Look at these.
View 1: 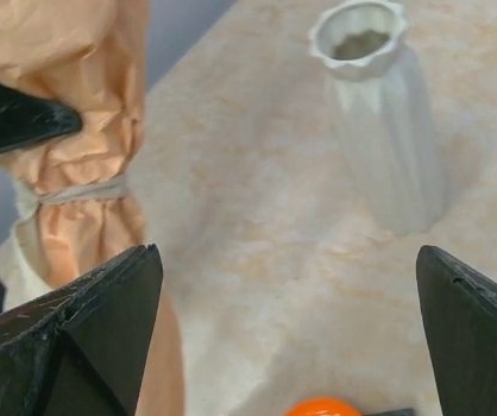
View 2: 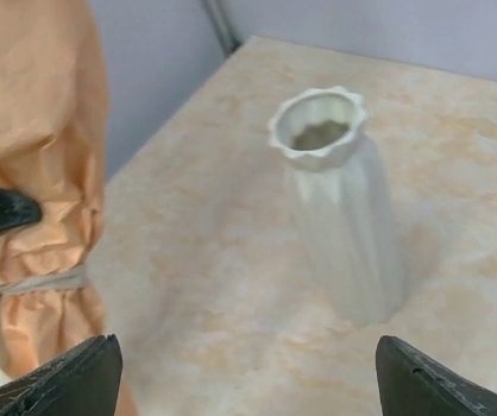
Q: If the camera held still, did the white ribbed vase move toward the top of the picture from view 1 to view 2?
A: No.
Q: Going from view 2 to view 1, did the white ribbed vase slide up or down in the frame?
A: Up.
